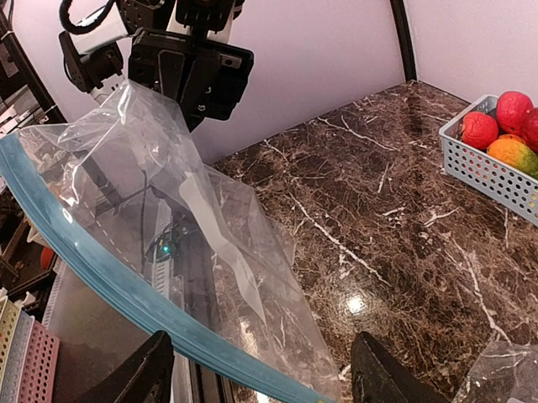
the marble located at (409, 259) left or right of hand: Right
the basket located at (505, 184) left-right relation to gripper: Right
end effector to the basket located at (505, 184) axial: 24 cm
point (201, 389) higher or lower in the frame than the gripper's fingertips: Lower
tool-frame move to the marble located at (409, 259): Right: 21 cm / down: 14 cm / forward: 23 cm
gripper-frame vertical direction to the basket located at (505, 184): Down
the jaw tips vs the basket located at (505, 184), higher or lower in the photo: Lower
